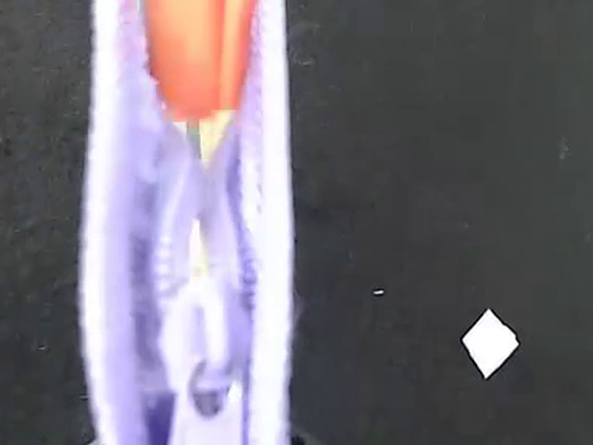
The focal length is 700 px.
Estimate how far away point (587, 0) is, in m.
0.359
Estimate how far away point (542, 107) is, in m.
0.344
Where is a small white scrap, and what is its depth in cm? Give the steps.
Position in the image: (488, 343)
Opposite edges: (471, 360), (507, 324)
Size in pixels = √((507 − 471)² + (360 − 324)²) = 51 px
True size ≈ 2.4 cm
Distance = focal length × true size ÷ size in pixels = 700 × 2.4 ÷ 51 = 32.9 cm
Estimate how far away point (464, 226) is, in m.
0.326
